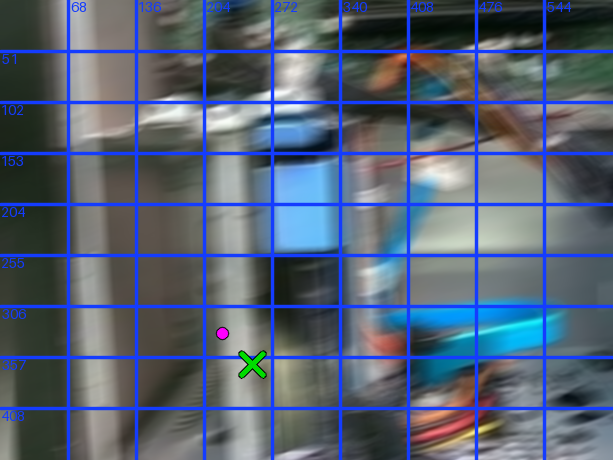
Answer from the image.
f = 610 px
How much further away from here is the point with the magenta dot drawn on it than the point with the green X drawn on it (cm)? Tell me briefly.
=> Roughly 15.0 cm farther from the camera.
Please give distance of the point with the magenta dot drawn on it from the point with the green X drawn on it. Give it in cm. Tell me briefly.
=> ~15.3 cm
